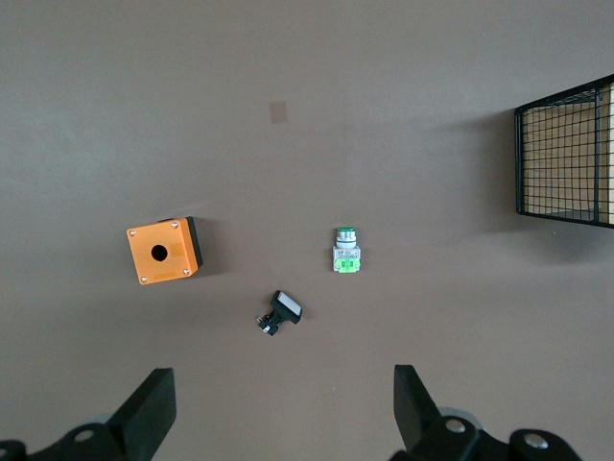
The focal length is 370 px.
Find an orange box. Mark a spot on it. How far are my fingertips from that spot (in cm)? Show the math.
Where the fingertips would meet: at (286, 375), depth ≈ 16.4 cm
Orange box: at (165, 249), depth ≈ 49.8 cm
Ahead = object depth − fingertip depth = 49.8 − 16.4 = 33.4 cm
Right of the fingertips ≈ -18.4 cm
Down from the fingertips ≈ -4.3 cm
Distance = √(ahead² + right² + down²) = √(33.4² + (-18.4)² + (-4.3)²) = 38.4 cm
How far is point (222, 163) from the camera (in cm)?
53.4
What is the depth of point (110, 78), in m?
0.51
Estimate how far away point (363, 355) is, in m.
0.58
